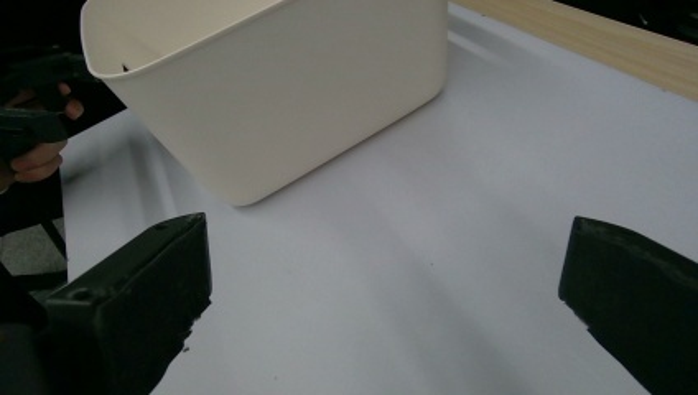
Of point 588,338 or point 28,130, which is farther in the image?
point 28,130

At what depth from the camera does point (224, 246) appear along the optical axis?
298mm

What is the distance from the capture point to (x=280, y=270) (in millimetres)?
271

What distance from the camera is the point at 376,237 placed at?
0.27 meters

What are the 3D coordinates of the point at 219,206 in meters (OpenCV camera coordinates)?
(-0.117, 0.009, 0.327)

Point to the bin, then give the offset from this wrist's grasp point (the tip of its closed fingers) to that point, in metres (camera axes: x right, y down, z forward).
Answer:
(272,91), offset (-0.060, -0.078, 0.130)

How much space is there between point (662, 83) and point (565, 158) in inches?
4.43

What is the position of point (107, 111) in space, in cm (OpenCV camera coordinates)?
(-32.4, -11.6, 47.9)

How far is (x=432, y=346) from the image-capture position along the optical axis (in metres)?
0.21

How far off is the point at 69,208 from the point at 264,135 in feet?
0.87

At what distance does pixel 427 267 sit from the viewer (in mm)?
244

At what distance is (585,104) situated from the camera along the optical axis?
0.970 feet

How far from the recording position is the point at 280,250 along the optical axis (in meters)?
0.28

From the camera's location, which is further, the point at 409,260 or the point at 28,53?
the point at 28,53

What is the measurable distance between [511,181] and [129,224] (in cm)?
34.2

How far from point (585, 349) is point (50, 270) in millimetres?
1565

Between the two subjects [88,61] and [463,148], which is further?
[463,148]

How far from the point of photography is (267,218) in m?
0.30
